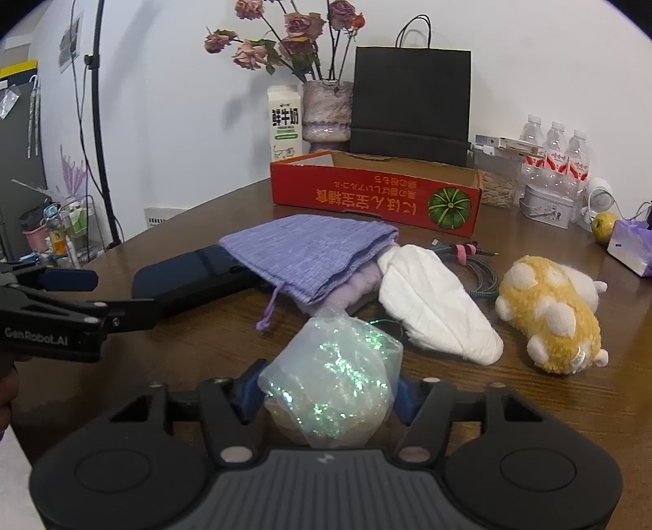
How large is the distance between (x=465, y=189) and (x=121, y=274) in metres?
0.431

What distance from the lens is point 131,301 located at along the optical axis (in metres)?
0.147

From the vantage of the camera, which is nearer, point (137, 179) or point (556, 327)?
point (556, 327)

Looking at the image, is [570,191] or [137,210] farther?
[137,210]

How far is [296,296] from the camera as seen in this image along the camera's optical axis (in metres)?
0.188

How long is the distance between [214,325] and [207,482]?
183mm

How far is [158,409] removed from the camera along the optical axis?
0.225 feet

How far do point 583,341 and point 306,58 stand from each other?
679 mm

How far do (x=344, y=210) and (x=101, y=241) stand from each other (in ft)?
5.505

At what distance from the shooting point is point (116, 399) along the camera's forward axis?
149mm

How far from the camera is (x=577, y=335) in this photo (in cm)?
13.7

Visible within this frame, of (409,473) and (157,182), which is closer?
(409,473)

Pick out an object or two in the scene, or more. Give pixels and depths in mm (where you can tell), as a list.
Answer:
- coiled cable [476,265]
- shimmery translucent pouch [332,376]: 103 mm
- bag [313,253]: 212 mm
- yellow plush toy [549,314]: 154 mm

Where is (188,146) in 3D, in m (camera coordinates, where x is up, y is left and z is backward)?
(0.515, 0.485, -0.891)

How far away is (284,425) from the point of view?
3.88 inches

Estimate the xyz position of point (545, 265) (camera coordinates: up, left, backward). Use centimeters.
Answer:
(2.1, -16.0, -18.0)

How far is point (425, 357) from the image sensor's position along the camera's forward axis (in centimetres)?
19.0

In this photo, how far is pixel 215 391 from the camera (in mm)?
83
